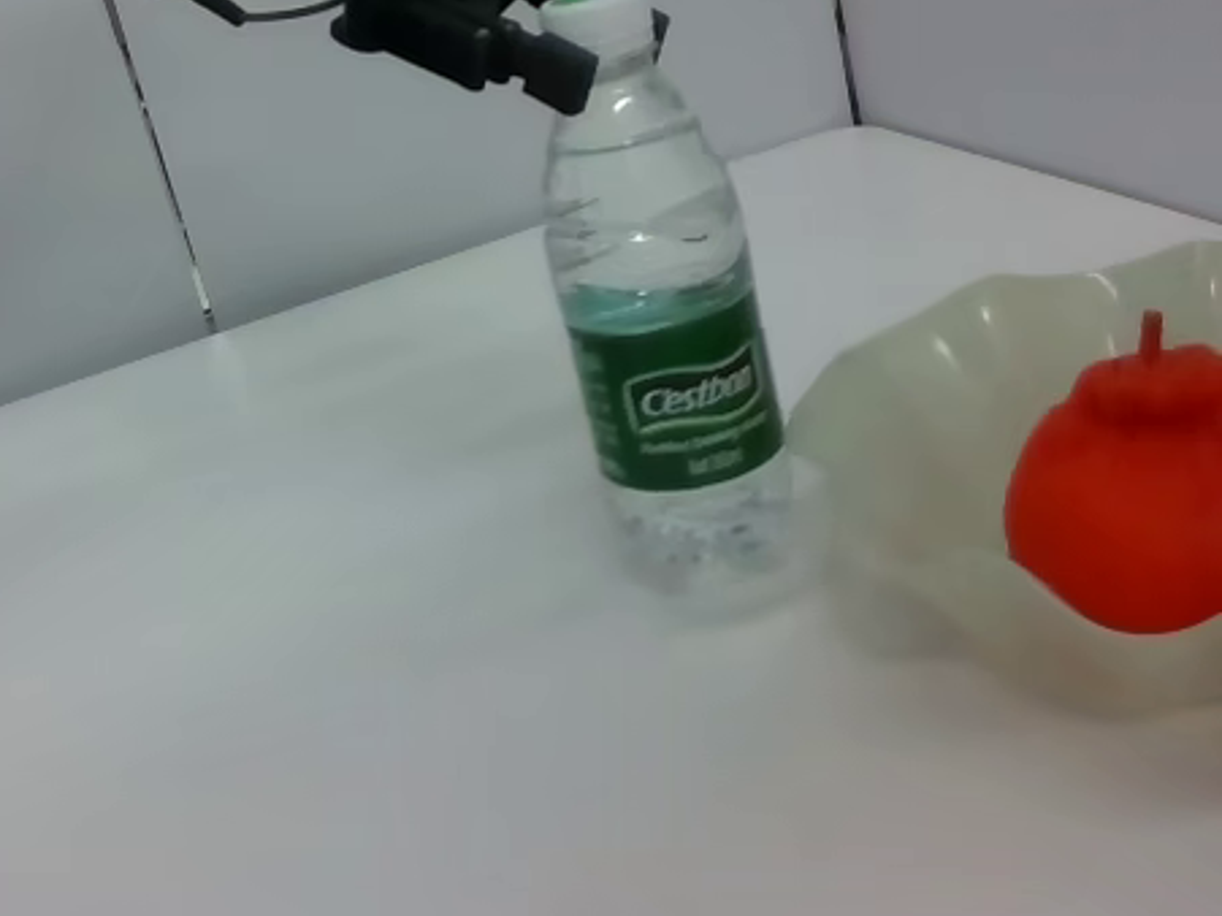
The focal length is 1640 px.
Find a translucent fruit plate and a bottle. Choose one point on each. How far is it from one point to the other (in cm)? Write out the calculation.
Translucent fruit plate: pixel (911, 426), depth: about 53.6 cm
Bottle: pixel (646, 231), depth: about 51.1 cm
Gap across the image: about 11.0 cm
Depth gap = 53.6 - 51.1 = 2.5 cm
Total distance = sqrt(gap across the image^2 + depth gap^2) = sqrt(11.0^2 + 2.5^2) = 11.3 cm
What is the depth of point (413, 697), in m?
0.535
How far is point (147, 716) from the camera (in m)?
0.568
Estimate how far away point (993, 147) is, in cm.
87.8
